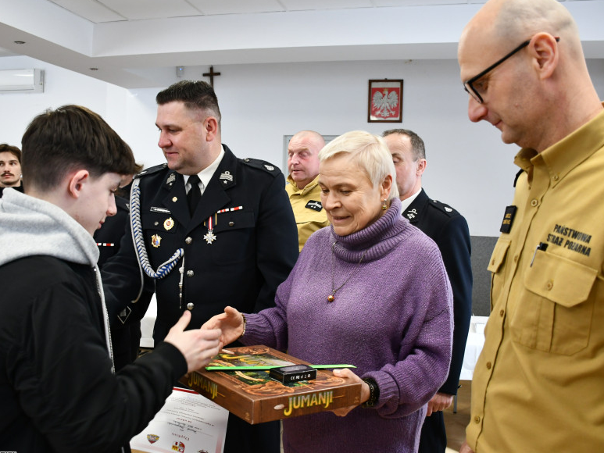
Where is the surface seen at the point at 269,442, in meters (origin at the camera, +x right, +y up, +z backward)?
(-0.11, -0.77, -2.01)

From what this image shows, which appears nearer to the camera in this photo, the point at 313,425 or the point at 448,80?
the point at 313,425

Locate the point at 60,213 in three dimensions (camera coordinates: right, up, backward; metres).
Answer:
(-0.47, 0.02, -1.09)

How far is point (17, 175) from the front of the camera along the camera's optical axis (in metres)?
3.59

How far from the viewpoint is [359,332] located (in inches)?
59.3

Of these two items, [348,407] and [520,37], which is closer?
[520,37]

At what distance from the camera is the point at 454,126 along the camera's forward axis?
6.34 metres

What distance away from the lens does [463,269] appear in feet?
7.89

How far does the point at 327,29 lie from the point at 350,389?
190 inches

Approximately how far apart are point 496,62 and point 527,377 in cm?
60

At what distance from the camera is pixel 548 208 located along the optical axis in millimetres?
1117

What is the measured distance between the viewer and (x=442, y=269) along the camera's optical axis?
5.11 feet

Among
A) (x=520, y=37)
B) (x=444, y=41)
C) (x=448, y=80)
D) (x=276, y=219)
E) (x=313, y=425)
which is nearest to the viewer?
(x=520, y=37)

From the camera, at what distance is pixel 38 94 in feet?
26.8

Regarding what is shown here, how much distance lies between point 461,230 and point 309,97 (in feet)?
15.0

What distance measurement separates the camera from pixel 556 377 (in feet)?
3.34

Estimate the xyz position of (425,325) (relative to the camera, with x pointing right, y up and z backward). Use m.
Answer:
(0.33, -0.26, -1.50)

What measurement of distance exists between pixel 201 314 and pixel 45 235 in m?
1.01

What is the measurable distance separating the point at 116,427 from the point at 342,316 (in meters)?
0.70

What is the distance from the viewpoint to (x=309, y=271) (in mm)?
1721

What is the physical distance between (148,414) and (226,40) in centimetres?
522

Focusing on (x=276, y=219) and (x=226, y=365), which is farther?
(x=276, y=219)

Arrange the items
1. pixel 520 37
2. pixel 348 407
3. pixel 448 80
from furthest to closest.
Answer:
pixel 448 80
pixel 348 407
pixel 520 37
